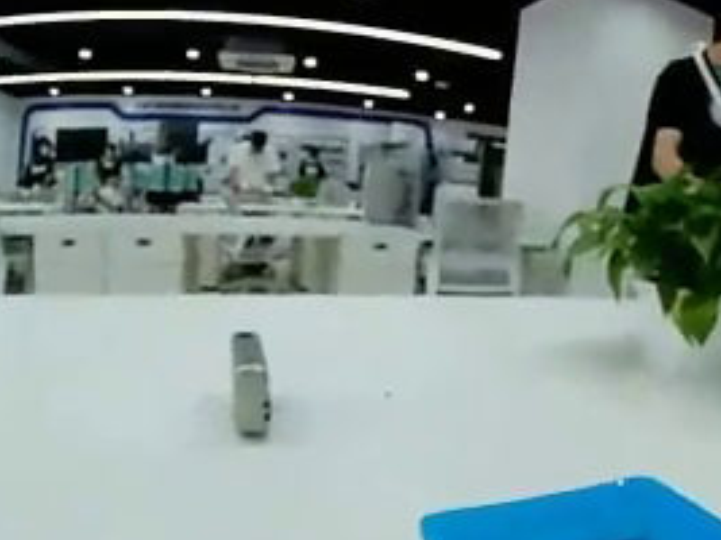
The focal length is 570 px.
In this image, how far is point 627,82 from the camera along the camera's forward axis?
282.3 centimetres

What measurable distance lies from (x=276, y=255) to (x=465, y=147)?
2.089 meters

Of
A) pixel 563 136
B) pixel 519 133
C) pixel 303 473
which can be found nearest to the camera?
pixel 303 473

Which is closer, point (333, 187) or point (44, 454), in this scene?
point (44, 454)

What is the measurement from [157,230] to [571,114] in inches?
89.59

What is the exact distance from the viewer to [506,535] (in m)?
0.294

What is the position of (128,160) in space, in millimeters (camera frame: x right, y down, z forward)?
(-2312, -1061, 5201)

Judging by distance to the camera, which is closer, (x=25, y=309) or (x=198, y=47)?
(x=25, y=309)

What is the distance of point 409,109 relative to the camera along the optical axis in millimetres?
5316

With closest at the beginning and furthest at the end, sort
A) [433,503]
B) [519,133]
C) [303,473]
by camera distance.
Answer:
[433,503] → [303,473] → [519,133]

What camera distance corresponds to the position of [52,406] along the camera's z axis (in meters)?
0.523

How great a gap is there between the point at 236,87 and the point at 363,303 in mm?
4702

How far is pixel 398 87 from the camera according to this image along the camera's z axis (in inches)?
212.96

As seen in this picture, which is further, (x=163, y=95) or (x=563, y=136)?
(x=163, y=95)

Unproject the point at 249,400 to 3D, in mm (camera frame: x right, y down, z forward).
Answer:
(-101, 112, 489)

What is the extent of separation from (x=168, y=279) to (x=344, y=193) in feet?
9.936

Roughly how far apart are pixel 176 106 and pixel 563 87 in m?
3.715

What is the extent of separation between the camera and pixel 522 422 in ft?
1.799

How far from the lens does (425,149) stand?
17.404ft

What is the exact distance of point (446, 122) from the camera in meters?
5.327

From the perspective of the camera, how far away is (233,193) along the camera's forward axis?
513.4cm

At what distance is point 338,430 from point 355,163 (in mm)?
5011

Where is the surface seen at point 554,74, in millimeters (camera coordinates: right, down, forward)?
(1139, -1223, 3209)
